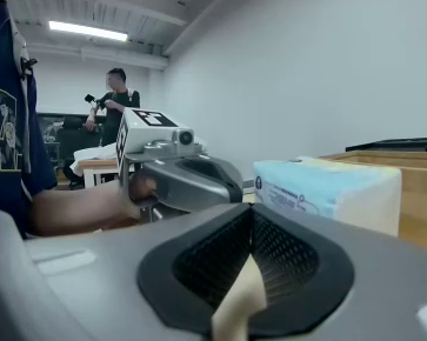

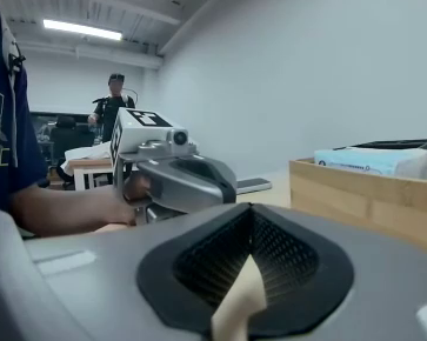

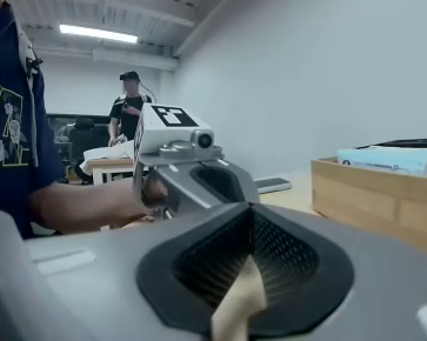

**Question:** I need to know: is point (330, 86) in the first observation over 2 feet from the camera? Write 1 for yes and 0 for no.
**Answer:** 1

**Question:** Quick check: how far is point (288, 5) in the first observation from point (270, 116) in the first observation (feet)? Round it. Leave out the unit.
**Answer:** 4

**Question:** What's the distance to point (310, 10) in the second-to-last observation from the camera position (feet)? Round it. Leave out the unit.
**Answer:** 3

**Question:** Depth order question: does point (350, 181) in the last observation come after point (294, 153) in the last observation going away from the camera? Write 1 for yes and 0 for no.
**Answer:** 0

